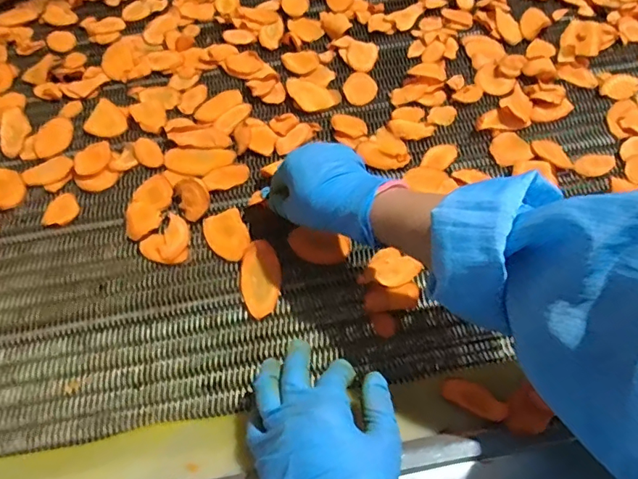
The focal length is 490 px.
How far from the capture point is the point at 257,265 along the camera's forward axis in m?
0.483

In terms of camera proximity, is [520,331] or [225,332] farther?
[225,332]

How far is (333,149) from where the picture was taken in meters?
0.453

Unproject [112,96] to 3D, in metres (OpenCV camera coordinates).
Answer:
(-0.268, -0.185, 0.637)

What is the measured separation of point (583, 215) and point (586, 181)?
300mm

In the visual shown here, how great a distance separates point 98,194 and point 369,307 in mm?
326

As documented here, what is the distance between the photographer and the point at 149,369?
1.462 feet

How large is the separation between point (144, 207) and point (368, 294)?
25.3cm

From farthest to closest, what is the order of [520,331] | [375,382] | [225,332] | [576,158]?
1. [576,158]
2. [225,332]
3. [375,382]
4. [520,331]

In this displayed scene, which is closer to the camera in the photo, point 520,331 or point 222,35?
point 520,331

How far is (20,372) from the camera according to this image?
1.457ft

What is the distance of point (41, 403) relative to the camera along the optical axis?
1.402 ft

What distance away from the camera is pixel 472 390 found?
379 millimetres

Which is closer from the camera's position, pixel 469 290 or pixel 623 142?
pixel 469 290

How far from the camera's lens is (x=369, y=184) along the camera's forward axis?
39.9 cm

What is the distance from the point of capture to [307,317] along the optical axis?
0.457 metres

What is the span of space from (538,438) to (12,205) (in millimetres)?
558

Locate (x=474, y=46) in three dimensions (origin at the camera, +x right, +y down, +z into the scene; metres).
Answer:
(0.212, -0.262, 0.665)

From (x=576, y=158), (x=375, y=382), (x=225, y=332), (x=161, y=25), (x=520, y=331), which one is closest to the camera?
(x=520, y=331)

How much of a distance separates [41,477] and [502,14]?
2.516 feet

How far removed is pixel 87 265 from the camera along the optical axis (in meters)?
0.500

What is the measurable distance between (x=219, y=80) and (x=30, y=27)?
0.326m

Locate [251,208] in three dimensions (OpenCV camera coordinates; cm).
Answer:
(-7.1, -3.3, 52.2)
